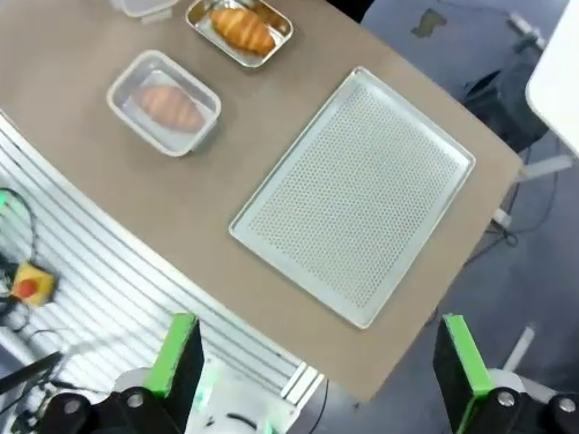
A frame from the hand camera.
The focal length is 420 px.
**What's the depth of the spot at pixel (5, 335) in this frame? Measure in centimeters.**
78.4 centimetres

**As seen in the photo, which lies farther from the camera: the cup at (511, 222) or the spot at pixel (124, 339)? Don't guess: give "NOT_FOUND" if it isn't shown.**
NOT_FOUND

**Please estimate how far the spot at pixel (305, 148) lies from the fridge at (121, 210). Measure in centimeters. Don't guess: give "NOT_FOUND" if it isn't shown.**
NOT_FOUND

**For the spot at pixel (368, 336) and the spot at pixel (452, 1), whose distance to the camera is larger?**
the spot at pixel (452, 1)

